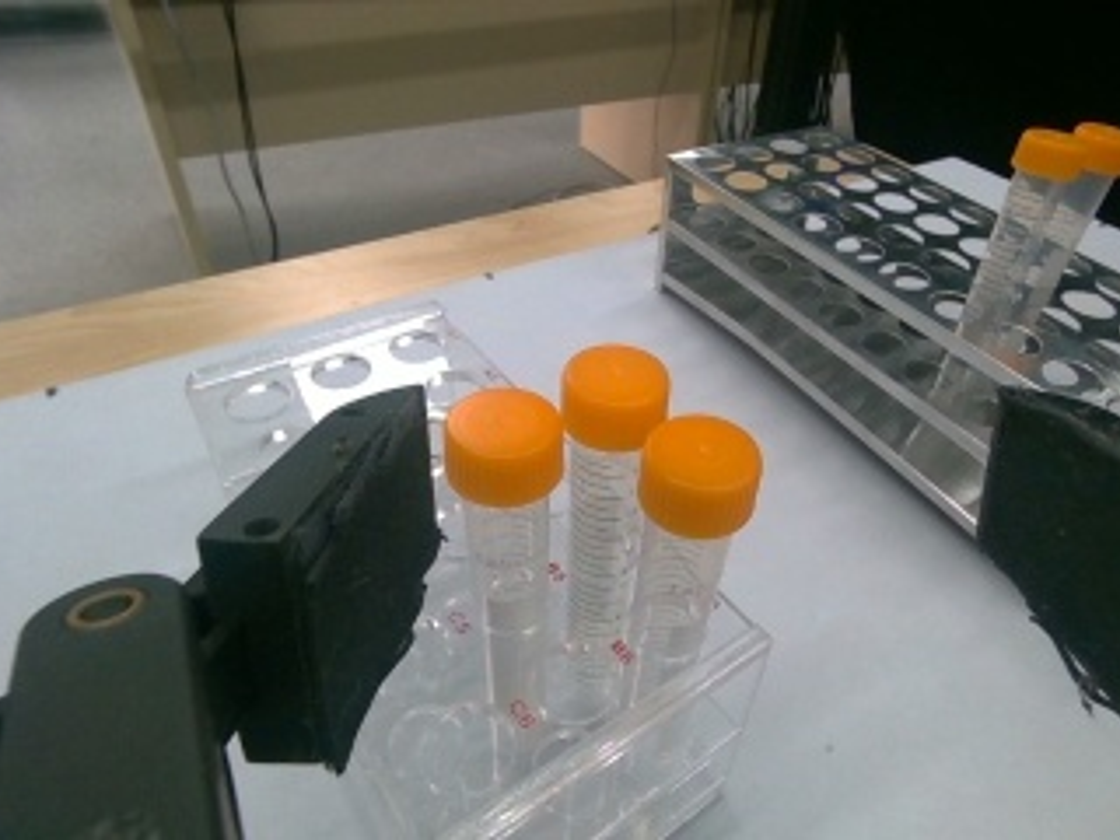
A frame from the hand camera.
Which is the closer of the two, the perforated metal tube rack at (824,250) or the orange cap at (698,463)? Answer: orange cap
